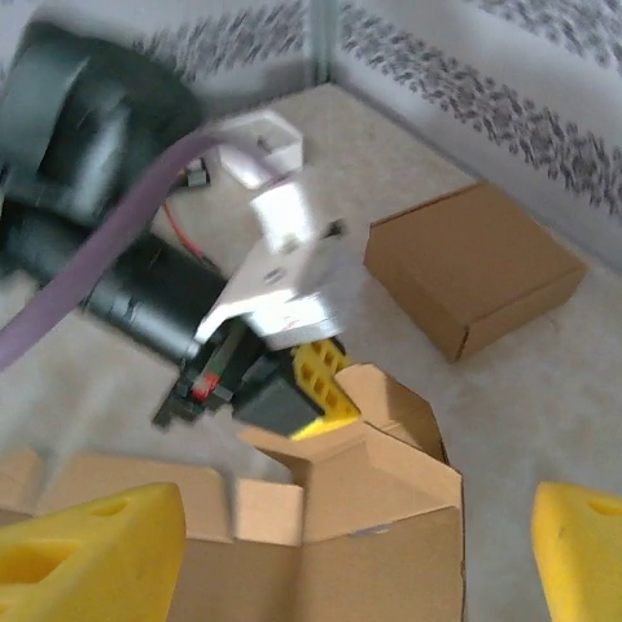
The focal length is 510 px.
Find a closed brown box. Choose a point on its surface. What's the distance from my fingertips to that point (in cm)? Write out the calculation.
Where the fingertips would meet: at (360, 509), depth ≈ 9.3 cm
Closed brown box: at (472, 267), depth ≈ 47.6 cm
Ahead = object depth − fingertip depth = 47.6 − 9.3 = 38.3 cm
Right of the fingertips ≈ 10.7 cm
Down from the fingertips ≈ -8.1 cm
Distance = √(ahead² + right² + down²) = √(38.3² + 10.7² + (-8.1)²) = 40.6 cm
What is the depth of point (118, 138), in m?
0.194
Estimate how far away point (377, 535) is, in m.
0.317
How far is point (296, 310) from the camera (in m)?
0.205
